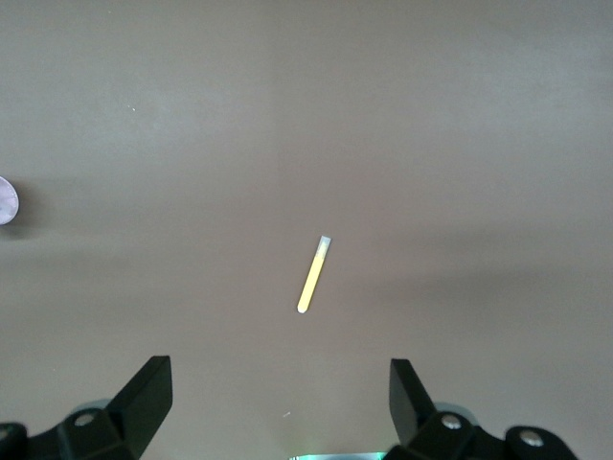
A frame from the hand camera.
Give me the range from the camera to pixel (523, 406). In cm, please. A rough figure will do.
66

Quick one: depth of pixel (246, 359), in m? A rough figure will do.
0.64

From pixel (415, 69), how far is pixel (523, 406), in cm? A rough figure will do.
61

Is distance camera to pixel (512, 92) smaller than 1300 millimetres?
Yes

